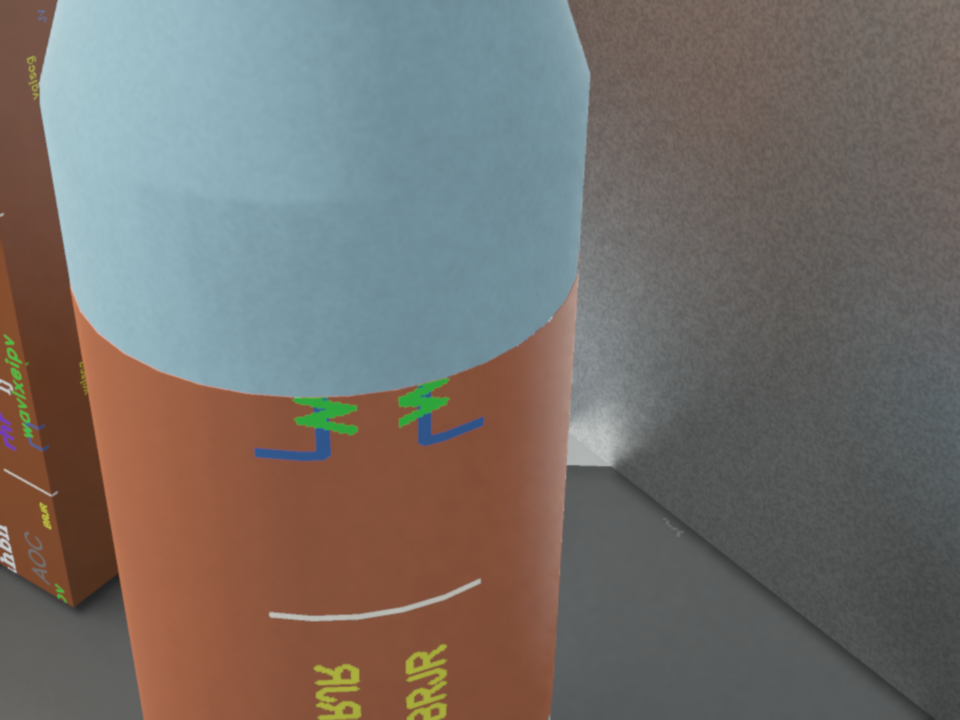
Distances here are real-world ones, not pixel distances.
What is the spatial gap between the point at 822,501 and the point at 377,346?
0.143 m

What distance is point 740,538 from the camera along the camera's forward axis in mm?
295

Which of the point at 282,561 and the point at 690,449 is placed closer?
the point at 282,561

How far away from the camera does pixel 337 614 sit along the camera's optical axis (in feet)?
0.563

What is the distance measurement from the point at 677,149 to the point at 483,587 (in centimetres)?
11.9

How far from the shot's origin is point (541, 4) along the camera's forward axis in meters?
0.150

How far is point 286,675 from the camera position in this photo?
0.583ft

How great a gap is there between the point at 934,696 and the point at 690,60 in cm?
12.1

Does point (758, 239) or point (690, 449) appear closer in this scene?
point (758, 239)

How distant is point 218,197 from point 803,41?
0.420ft

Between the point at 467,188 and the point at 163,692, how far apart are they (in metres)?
0.086

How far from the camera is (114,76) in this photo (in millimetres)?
143

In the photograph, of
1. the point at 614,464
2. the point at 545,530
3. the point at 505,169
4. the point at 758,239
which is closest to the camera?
the point at 505,169

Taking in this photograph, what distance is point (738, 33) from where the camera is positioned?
0.814 ft

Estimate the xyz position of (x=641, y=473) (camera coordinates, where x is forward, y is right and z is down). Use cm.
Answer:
(31.6, 3.4, 2.4)

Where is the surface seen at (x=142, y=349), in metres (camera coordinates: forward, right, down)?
(0.157, -0.036, -0.001)

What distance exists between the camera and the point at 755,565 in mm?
294

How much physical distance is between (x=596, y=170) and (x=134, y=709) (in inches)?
5.26

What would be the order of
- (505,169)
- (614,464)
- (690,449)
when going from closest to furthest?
(505,169), (690,449), (614,464)

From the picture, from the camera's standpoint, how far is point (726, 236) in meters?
0.268

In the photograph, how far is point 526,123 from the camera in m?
0.148

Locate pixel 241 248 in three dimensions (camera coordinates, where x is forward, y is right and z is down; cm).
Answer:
(14.4, -2.3, -1.1)
